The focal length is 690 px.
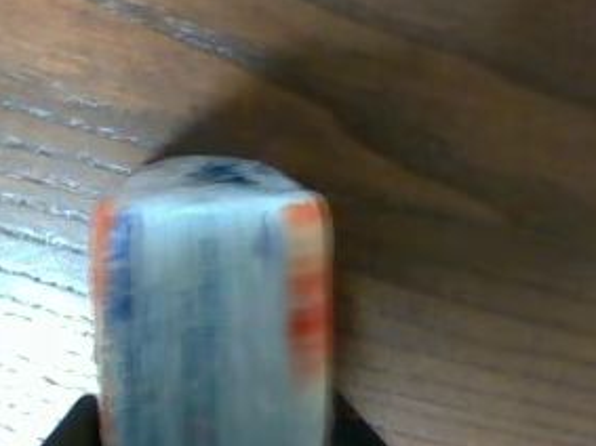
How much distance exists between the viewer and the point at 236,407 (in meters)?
0.074

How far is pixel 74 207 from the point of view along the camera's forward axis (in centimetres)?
11.9

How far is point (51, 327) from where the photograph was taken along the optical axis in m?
0.122

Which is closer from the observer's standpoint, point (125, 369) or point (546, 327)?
point (125, 369)

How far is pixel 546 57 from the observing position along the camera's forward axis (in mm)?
122

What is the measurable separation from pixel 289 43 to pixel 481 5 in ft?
0.107

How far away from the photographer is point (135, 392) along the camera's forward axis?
0.072 m

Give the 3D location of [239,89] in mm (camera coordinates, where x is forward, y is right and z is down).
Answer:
(118, -11, -23)

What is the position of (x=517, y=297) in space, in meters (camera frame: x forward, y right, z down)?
(0.128, 0.038, 0.013)

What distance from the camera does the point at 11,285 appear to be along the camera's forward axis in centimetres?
12.0

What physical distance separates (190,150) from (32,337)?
1.80 inches

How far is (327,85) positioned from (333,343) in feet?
0.151

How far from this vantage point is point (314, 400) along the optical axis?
0.254 ft

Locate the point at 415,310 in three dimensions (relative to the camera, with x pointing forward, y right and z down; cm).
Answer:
(12.7, 2.0, 1.5)

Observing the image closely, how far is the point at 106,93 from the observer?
0.382 feet

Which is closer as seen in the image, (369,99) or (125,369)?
(125,369)

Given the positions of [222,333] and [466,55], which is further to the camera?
[466,55]

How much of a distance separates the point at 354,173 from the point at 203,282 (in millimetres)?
56

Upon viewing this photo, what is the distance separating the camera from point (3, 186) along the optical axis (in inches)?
4.62

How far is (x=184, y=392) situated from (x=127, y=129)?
0.196ft
